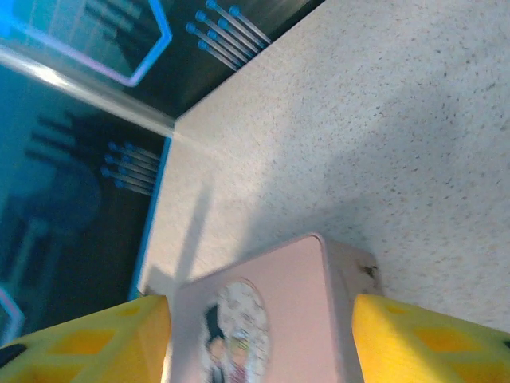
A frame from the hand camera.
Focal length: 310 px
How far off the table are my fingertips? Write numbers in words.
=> Two hundred sixteen millimetres
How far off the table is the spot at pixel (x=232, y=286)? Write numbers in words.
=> Eighty-six millimetres
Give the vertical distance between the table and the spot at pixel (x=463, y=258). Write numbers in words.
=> Zero millimetres
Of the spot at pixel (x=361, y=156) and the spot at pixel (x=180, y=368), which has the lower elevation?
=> The spot at pixel (x=361, y=156)
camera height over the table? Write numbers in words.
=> Two hundred eighty-two millimetres
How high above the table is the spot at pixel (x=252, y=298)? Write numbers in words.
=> Eighty-six millimetres
